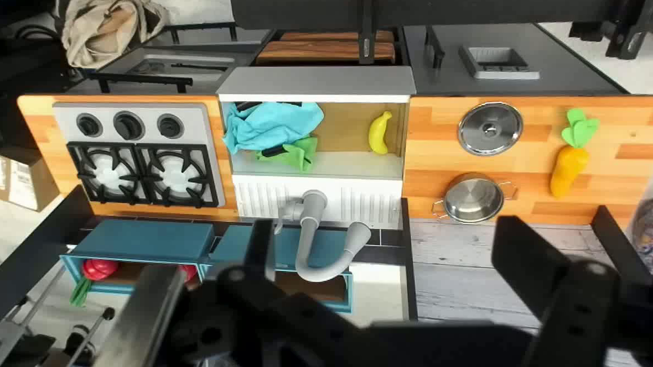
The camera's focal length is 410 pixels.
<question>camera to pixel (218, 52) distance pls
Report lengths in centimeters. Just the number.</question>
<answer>105.3</answer>
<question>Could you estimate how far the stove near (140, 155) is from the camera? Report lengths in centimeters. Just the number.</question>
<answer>82.0</answer>
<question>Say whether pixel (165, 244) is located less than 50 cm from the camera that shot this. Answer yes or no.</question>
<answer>no</answer>
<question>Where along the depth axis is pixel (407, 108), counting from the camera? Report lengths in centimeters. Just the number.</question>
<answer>71.0</answer>
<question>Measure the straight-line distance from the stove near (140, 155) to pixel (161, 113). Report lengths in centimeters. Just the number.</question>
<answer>11.6</answer>
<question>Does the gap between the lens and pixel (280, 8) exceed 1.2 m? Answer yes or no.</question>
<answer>no</answer>
